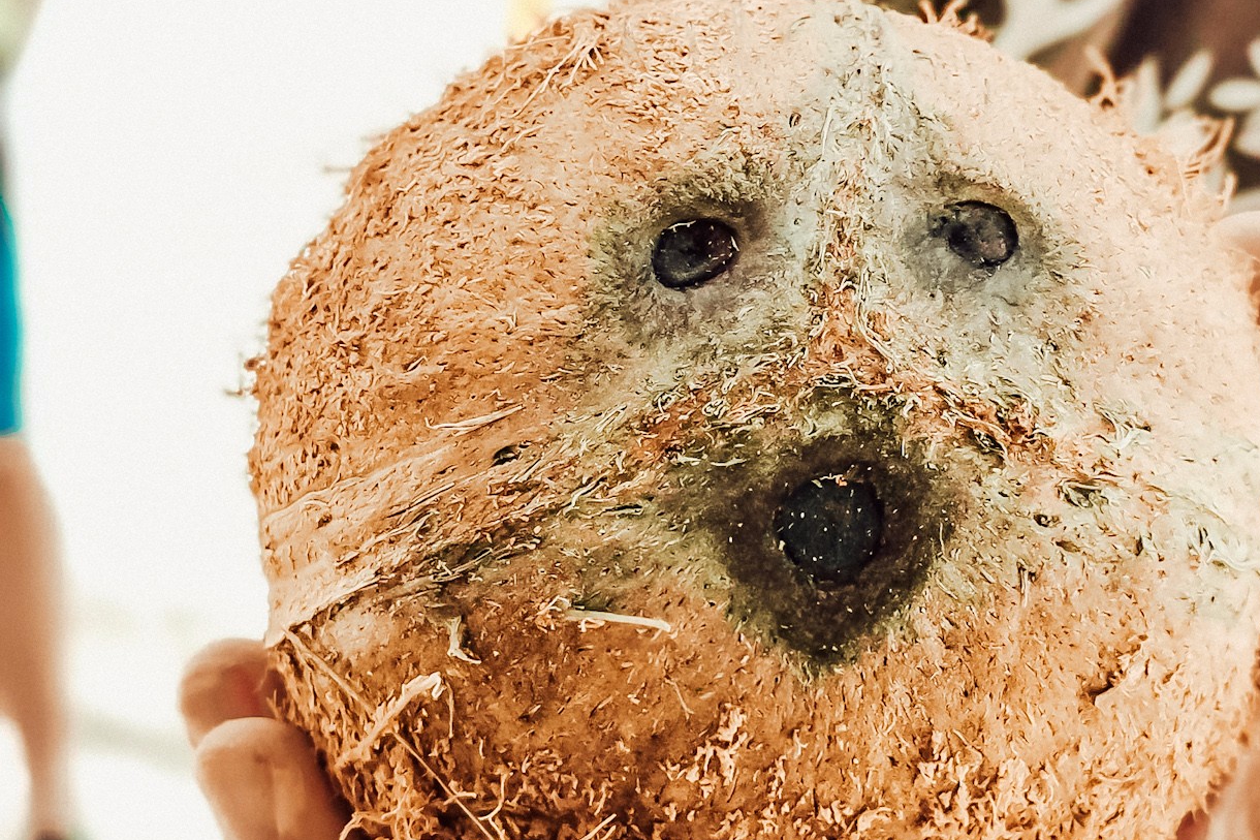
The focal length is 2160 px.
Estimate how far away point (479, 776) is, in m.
0.235
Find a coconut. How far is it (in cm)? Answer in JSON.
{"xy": [768, 494], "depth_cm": 22.7}
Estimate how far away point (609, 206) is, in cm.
24.4
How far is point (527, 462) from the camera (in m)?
0.234
